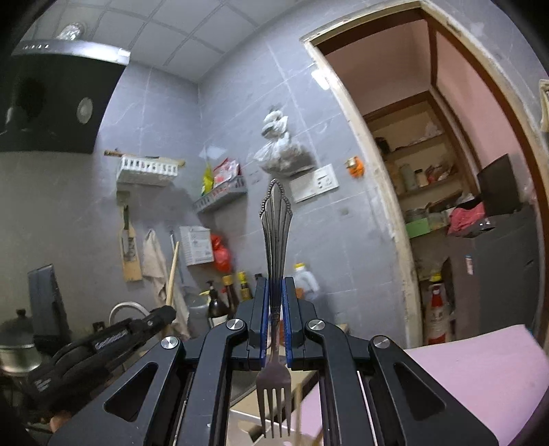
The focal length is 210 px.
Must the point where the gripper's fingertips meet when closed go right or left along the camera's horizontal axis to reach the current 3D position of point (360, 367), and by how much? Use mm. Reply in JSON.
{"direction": "right", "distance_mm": 32}

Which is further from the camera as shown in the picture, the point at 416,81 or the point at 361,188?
the point at 416,81

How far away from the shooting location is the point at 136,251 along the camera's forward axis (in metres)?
0.66

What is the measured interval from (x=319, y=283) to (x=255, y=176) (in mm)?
504

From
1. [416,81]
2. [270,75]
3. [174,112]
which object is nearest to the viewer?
[270,75]

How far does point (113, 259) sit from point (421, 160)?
2.25 m

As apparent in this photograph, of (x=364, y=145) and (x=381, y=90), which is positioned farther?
(x=381, y=90)

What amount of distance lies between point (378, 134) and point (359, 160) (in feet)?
4.96

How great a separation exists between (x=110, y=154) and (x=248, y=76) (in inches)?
30.88

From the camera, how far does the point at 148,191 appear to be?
2.525 ft

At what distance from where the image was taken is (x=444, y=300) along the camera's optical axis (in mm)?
1106

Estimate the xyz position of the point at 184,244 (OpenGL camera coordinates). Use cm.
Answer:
(-36.9, -6.5, -83.0)

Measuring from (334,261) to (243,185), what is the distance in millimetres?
491

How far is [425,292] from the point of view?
51.78 inches

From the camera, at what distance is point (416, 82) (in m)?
1.28

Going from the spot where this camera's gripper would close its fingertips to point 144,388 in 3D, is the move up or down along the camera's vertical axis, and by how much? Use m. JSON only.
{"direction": "down", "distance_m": 0.018}

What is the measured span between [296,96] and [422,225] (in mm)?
1385

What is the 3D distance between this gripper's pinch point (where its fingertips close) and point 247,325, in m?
0.05

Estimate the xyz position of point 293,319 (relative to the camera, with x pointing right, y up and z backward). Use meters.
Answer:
(0.009, -0.036, -0.080)

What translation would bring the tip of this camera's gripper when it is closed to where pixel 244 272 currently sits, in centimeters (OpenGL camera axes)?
(-11.8, -14.4, -73.6)

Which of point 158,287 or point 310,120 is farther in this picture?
point 310,120

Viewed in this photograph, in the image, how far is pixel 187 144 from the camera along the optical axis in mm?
1009

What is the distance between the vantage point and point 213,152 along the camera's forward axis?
3.422 feet

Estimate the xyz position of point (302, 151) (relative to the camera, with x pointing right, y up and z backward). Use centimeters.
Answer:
(10.3, 26.3, -67.6)

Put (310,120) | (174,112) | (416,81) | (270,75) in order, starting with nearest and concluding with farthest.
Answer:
(310,120) < (270,75) < (174,112) < (416,81)

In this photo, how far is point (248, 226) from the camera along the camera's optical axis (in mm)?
905

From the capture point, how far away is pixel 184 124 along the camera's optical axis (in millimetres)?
1019
